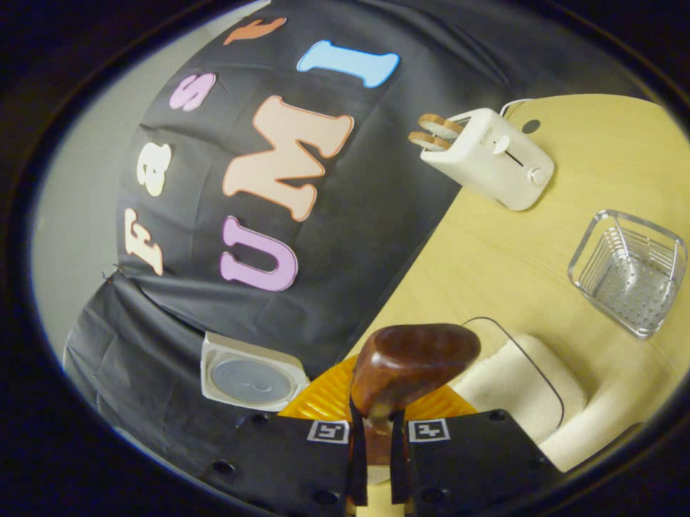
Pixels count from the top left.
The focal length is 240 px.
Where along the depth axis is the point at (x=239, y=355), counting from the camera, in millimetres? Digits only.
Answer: 352
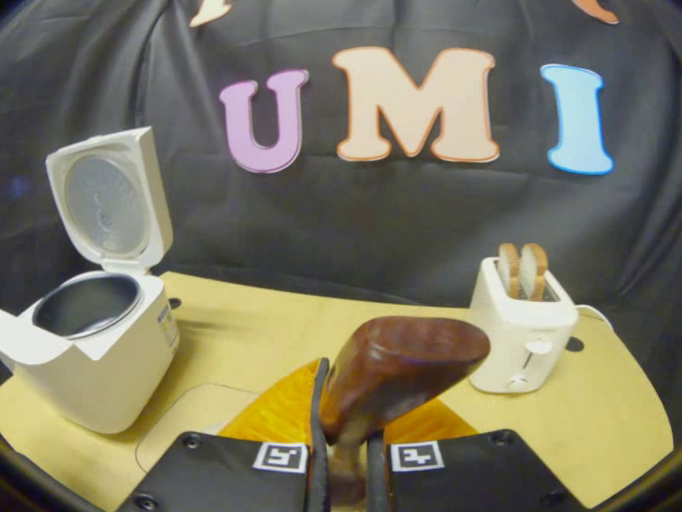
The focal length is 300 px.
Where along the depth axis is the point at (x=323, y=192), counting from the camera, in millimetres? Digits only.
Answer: 653
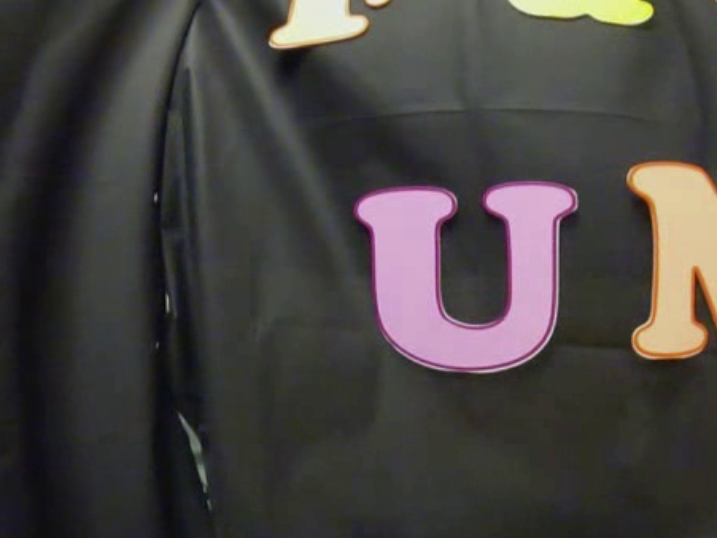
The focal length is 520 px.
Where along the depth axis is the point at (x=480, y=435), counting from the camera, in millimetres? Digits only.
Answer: 633
